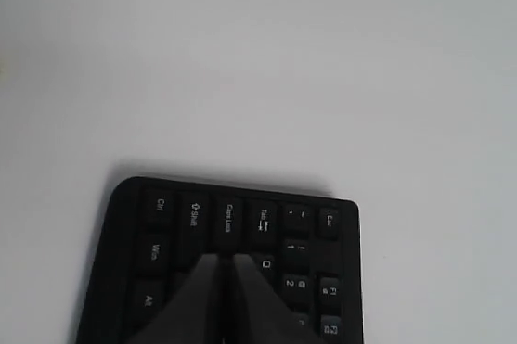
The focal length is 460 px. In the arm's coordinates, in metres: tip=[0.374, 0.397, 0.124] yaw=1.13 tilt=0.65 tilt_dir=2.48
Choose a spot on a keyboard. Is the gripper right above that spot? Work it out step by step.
Keyboard: pixel (301, 239)
Going straight down, the gripper lands at: (175, 313)
Offset right in the image: about 0.065 m
Offset up in the image: about 0.040 m
Image right, in the arm's axes = (cos(yaw), sin(yaw)) = (cos(1.13), sin(1.13)) = (0.427, 0.904)
Image up, in the arm's axes = (-sin(yaw), cos(yaw)) = (-0.904, 0.427)
Move = offset right * image right + offset up * image up = 0.065 * (0.427, 0.904) + 0.040 * (-0.904, 0.427) = (-0.008, 0.076) m
Goal = tip + move = (0.374, 0.397) + (-0.008, 0.076) = (0.366, 0.473) m
Distance to move = sqrt((-0.008)^2 + 0.076^2) = 0.076 m
Lined up (within 0.02 m)? 0.076 >= 0.02, so no
